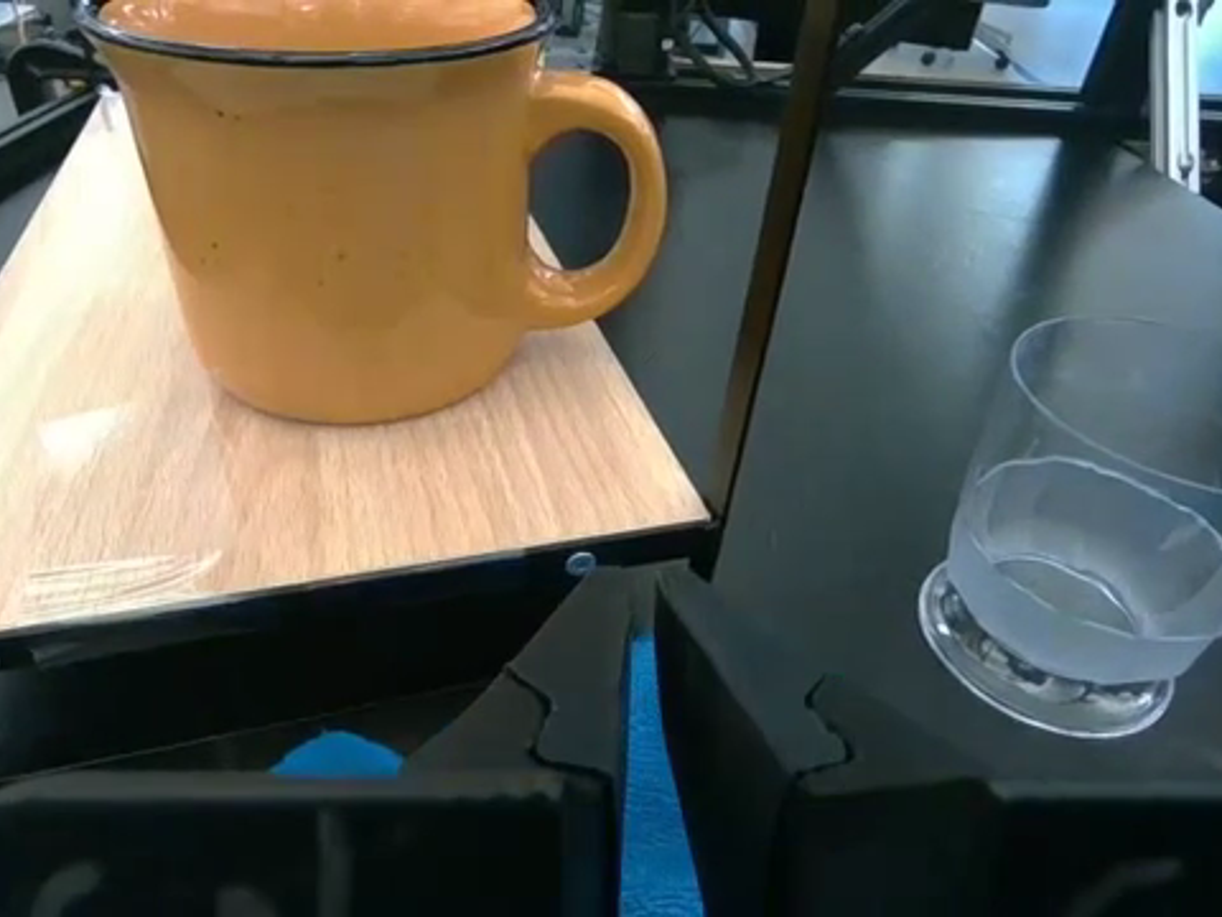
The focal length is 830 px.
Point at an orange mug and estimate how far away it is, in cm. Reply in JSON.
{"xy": [347, 118], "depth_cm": 16.8}
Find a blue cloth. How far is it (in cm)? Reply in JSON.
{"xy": [337, 755], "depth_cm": 17.3}
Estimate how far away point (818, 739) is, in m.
0.062
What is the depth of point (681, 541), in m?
0.203
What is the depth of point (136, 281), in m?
0.283
